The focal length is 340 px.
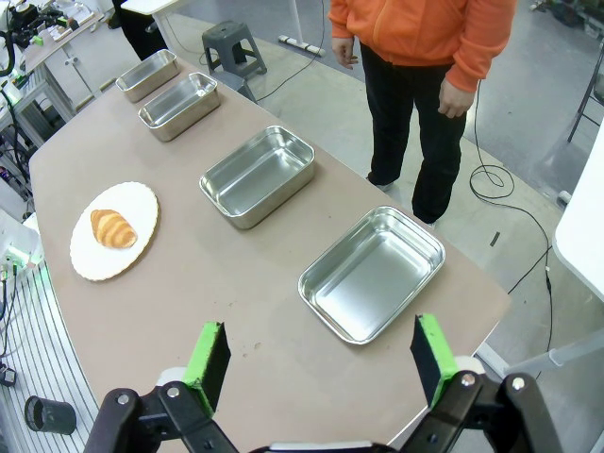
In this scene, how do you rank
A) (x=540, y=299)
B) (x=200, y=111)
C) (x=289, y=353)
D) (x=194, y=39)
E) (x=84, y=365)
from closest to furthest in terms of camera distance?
(x=289, y=353)
(x=84, y=365)
(x=200, y=111)
(x=540, y=299)
(x=194, y=39)

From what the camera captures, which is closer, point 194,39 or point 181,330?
point 181,330

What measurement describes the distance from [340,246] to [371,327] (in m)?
0.119

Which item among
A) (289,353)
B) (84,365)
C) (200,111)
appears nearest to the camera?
(289,353)

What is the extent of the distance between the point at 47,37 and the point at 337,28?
2232 mm

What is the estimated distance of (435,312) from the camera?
438 millimetres

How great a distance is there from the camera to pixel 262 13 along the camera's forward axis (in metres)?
2.907

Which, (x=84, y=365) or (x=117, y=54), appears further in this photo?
(x=117, y=54)

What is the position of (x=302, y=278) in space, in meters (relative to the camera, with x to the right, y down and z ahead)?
(0.000, 0.060, 0.441)

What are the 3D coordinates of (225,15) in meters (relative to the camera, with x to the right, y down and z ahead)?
(-0.828, -2.329, 3.074)

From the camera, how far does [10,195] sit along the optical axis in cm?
162.7

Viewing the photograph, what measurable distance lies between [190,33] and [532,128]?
10.238 feet

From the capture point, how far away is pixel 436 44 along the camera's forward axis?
653 millimetres

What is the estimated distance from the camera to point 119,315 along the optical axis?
51.6cm

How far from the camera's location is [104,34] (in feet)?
10.993

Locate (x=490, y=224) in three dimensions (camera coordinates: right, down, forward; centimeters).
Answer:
(85.4, -4.1, 139.1)

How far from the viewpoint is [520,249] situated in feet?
4.271

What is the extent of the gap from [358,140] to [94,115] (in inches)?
52.88

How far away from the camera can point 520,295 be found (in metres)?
1.190

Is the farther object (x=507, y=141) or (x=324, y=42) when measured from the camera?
(x=324, y=42)

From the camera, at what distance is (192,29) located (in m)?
2.942

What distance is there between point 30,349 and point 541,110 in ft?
8.756

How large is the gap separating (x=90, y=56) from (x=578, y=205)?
437.4 cm
